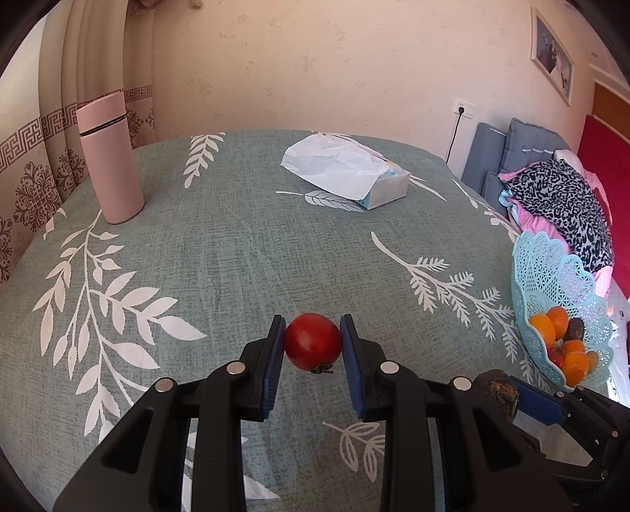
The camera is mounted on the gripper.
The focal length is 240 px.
What's nearer the camera in this picture, the green leaf-print tablecloth at x=236, y=256 or the tissue pack at x=350, y=173? Reply in plain English.
Answer: Of the tissue pack at x=350, y=173 and the green leaf-print tablecloth at x=236, y=256, the one nearer the lens is the green leaf-print tablecloth.
Is the small red tomato at x=312, y=340 more than 0.5 inches wide, edge to edge? Write 1 for yes and 0 for no.
Answer: 1
How far is the green leaf-print tablecloth at x=236, y=256 away from the small red tomato at x=312, y=340? Reply in plain English.
Answer: The direct distance between the green leaf-print tablecloth at x=236, y=256 and the small red tomato at x=312, y=340 works out to 5.3 inches.
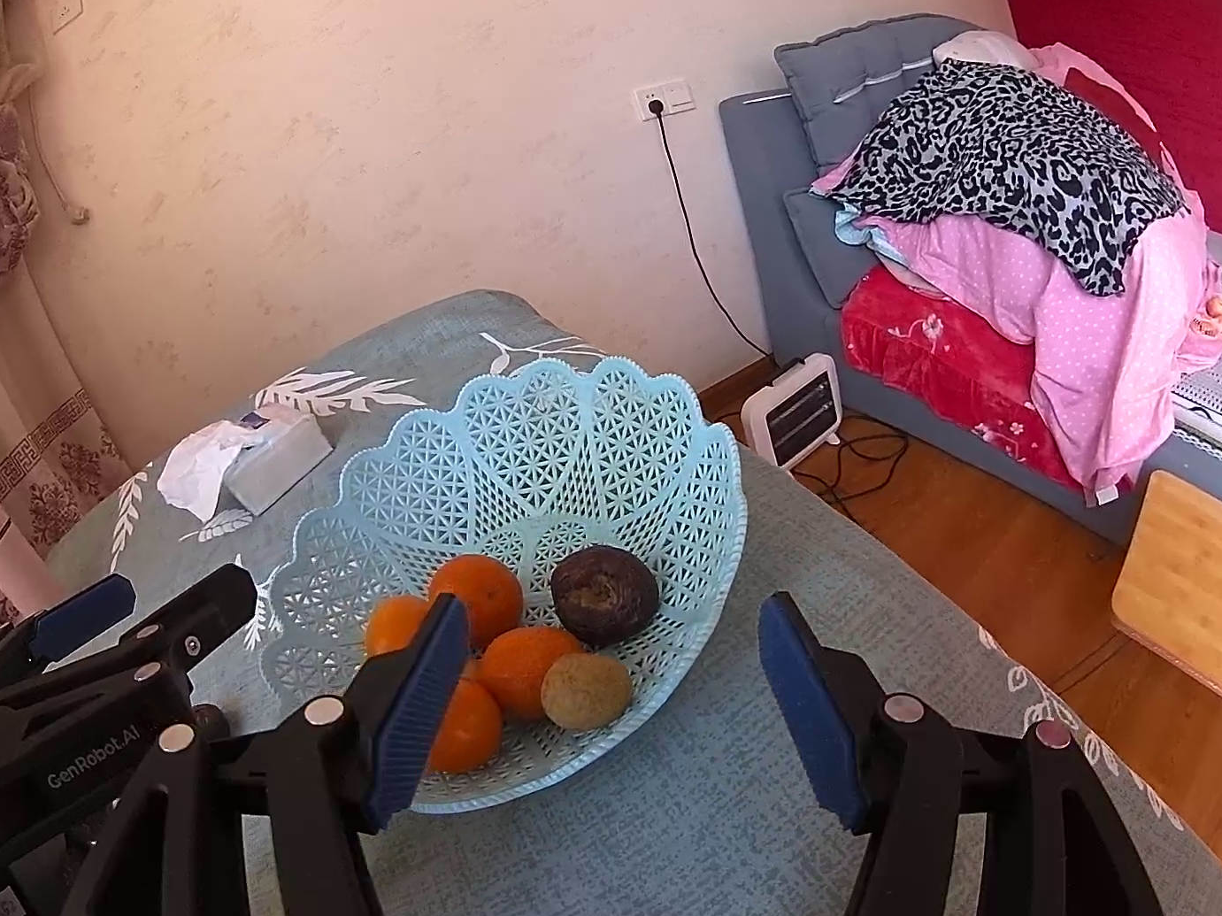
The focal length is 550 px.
What's nearer the camera in this picture, the small heater at x=793, y=417 or the light blue lattice basket at x=572, y=390? Reply in plain English.
Answer: Of the light blue lattice basket at x=572, y=390 and the small heater at x=793, y=417, the one nearer the lens is the light blue lattice basket.
Is the dark round fruit at x=604, y=596 more than 4 inches wide, edge to edge? Write 1 for yes and 0 for no.
Answer: 0
How far is the light blue lattice basket at x=572, y=390 away from the dark round fruit at x=604, y=596? Reply in plain English.
Answer: The direct distance between the light blue lattice basket at x=572, y=390 and the dark round fruit at x=604, y=596 works out to 4.4 inches.
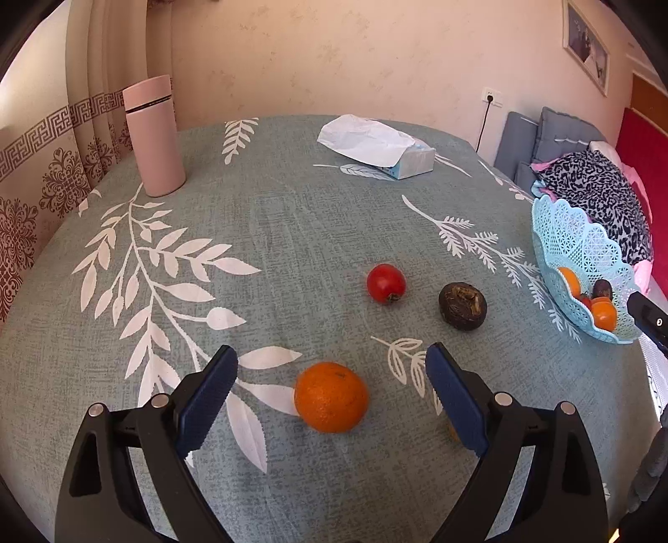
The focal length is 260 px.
What's nearer the camera in this picture, the orange at x=330, y=397 or the tablecloth at x=271, y=234? Reply in plain English.
Answer: Of the tablecloth at x=271, y=234 and the orange at x=330, y=397, the one nearer the lens is the orange.
How far is the orange at x=330, y=397 away from the tablecloth at x=271, y=234? Reply in plain English.
Answer: The direct distance between the orange at x=330, y=397 and the tablecloth at x=271, y=234 works out to 6.4 inches.
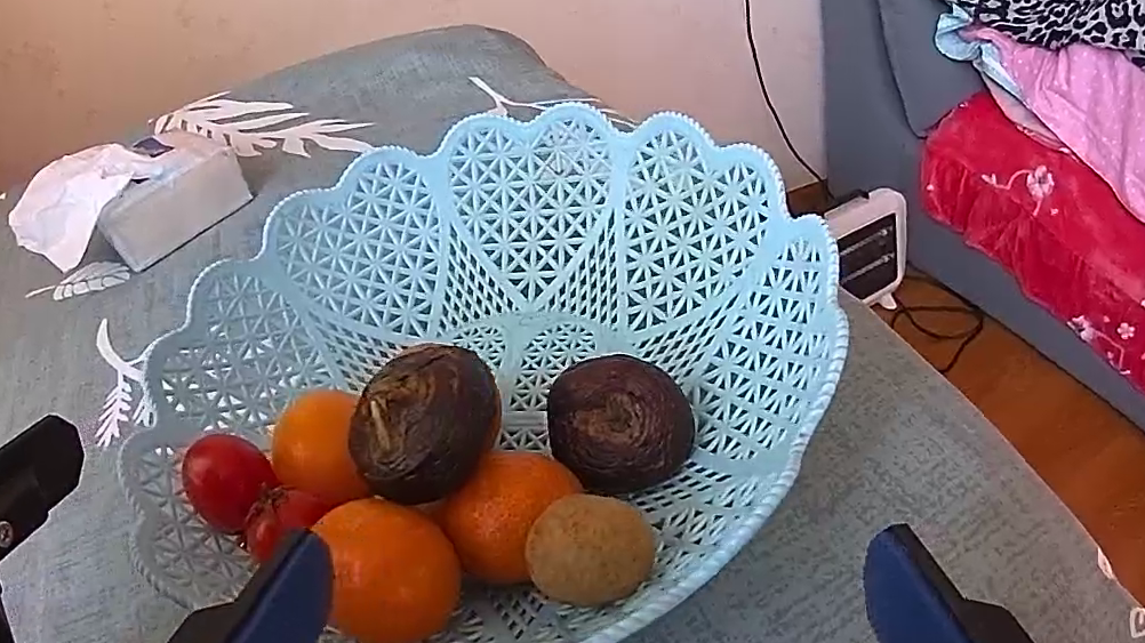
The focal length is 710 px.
How far is the orange at x=390, y=572 away from the small tan fruit at x=592, y=549? Reply in plain English.
Answer: The direct distance between the orange at x=390, y=572 and the small tan fruit at x=592, y=549 works out to 1.7 inches.
